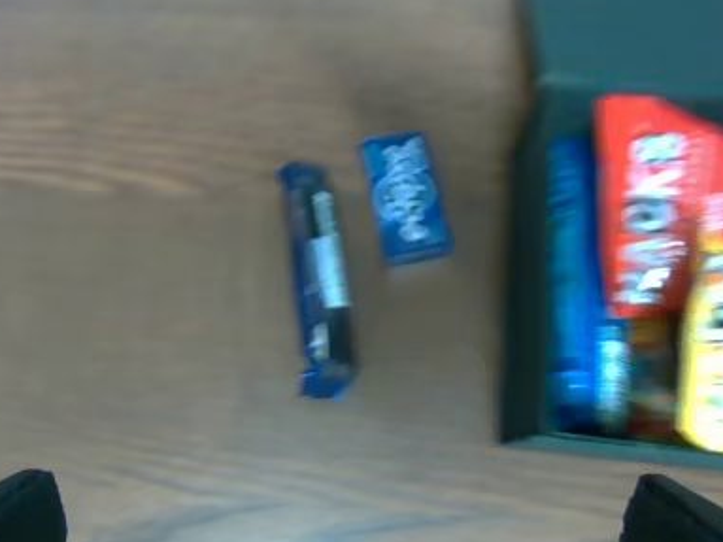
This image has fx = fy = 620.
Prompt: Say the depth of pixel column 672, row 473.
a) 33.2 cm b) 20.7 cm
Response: a) 33.2 cm

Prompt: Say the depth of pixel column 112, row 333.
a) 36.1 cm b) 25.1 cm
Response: a) 36.1 cm

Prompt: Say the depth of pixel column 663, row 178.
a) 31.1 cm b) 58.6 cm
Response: a) 31.1 cm

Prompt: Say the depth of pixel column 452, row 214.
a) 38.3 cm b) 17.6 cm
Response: a) 38.3 cm

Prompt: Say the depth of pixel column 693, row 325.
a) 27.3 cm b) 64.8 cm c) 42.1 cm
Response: a) 27.3 cm

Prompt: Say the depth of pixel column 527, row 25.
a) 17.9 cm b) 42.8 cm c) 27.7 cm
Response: b) 42.8 cm

